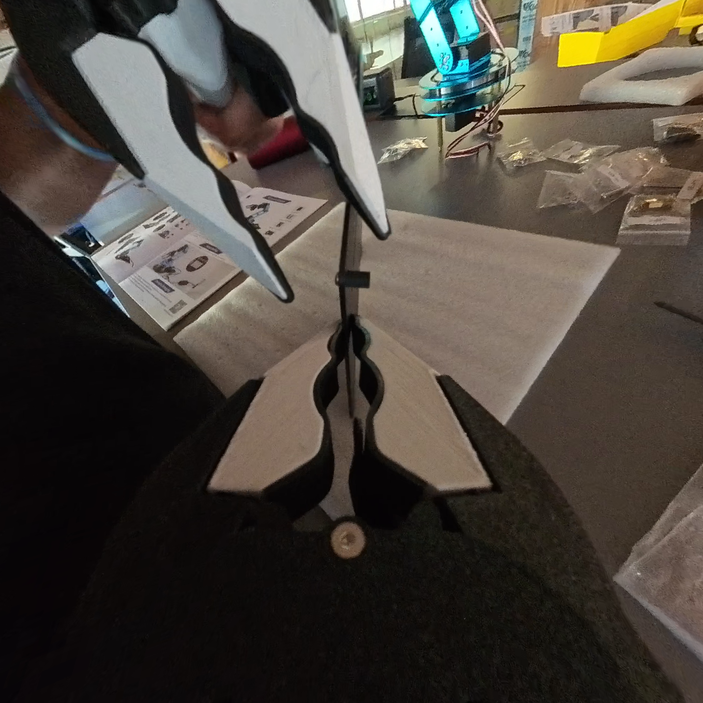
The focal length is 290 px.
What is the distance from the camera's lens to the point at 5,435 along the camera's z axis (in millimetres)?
122

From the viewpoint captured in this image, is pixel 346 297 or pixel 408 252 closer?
pixel 346 297

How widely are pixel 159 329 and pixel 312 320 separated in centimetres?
20.3

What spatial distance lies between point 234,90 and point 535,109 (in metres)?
0.489

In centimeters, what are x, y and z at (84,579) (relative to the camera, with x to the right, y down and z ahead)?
(-10.9, 9.3, 12.1)

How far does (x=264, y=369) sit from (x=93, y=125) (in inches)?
7.11

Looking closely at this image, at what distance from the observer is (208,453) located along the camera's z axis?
0.233ft

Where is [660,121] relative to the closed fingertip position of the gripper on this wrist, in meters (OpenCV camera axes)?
(0.326, -0.227, 0.158)

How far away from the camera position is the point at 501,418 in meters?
0.176

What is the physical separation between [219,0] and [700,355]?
10.88 inches

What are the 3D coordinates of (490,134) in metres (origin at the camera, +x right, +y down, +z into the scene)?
(0.193, -0.302, 0.410)

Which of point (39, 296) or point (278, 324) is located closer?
point (39, 296)

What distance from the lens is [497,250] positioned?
10.39 inches

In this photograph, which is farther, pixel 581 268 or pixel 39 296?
pixel 581 268

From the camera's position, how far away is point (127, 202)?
246.4cm

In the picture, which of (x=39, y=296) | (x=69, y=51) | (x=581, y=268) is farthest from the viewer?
(x=581, y=268)

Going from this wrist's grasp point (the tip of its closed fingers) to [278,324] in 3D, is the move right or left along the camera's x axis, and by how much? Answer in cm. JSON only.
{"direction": "left", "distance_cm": 7.0}

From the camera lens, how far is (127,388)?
0.609 ft

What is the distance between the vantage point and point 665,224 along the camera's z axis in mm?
229

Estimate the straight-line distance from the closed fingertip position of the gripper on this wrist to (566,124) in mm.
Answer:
440

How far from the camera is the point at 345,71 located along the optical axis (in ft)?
0.327

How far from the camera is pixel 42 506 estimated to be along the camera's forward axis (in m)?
0.121

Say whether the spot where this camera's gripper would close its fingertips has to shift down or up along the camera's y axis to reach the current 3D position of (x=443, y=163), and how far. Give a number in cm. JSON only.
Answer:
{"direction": "up", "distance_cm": 24.1}

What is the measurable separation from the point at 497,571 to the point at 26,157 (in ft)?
1.091

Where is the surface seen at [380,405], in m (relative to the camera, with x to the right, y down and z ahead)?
(0.008, 0.015, 0.085)

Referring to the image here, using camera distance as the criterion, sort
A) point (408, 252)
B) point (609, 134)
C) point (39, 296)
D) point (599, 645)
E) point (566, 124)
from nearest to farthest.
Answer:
1. point (599, 645)
2. point (39, 296)
3. point (408, 252)
4. point (609, 134)
5. point (566, 124)

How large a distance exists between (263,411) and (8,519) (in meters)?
0.117
